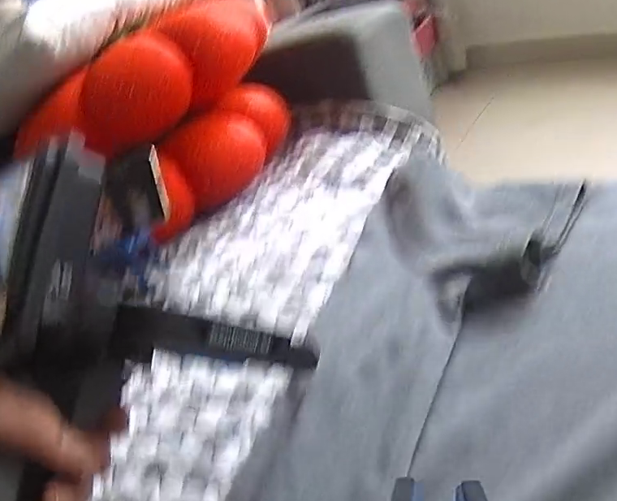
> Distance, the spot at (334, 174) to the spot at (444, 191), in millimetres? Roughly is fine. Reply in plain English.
It comes to 250 millimeters.
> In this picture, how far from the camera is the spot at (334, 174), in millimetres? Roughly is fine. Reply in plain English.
Looks like 702 millimeters.
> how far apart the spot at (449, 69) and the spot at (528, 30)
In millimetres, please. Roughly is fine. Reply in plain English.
333 millimeters
